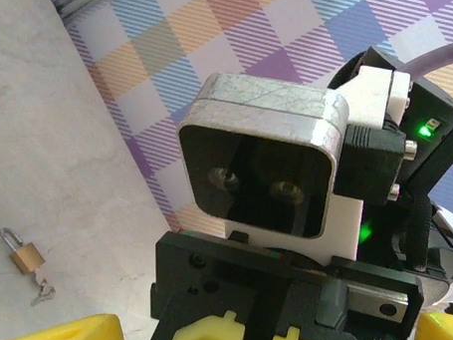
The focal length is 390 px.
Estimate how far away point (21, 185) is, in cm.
41.6
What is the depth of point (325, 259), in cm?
14.9
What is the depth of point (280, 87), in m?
0.102
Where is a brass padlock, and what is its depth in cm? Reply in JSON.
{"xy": [26, 255], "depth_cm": 36.4}
